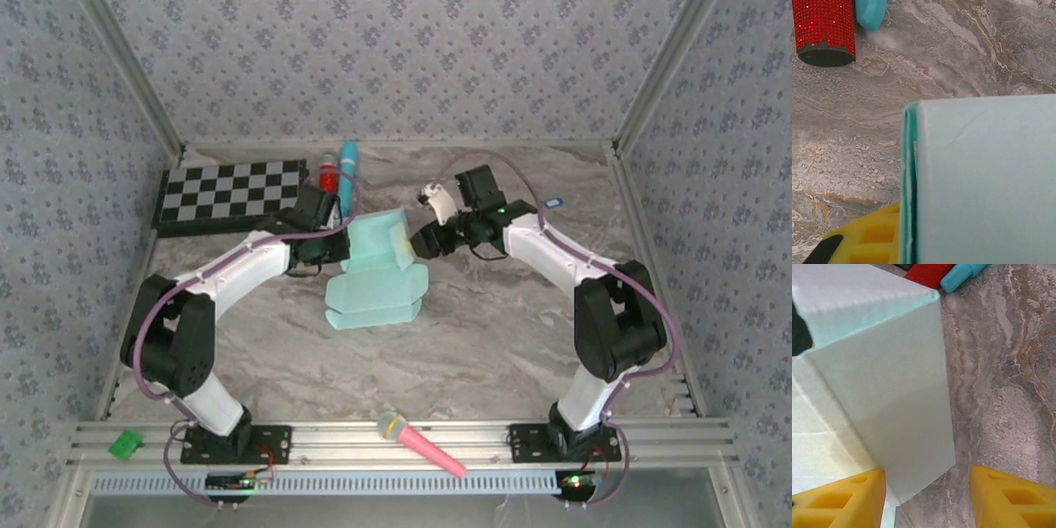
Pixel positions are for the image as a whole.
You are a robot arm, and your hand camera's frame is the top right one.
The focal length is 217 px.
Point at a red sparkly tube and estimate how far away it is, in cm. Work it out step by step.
Location: (824, 27)
Opposite edges: (794, 34), (854, 32)
Size in pixels = sqrt((854 - 794)^2 + (34 - 32)^2) = 60 px
Actual size ≈ 3.8 cm
Distance from the camera = focal length * actual size / size in pixels = 217 * 3.8 / 60 = 13.7 cm
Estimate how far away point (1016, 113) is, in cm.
6.0
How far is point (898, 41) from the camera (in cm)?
18.6
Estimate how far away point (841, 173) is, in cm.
17.0
